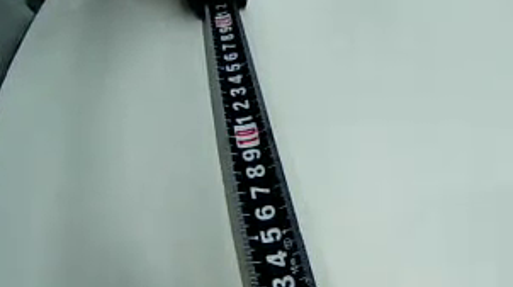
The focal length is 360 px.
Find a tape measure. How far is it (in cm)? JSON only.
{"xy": [276, 272], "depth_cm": 13.3}
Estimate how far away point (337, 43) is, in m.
0.211
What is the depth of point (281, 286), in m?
0.130
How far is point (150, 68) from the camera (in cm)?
21.2
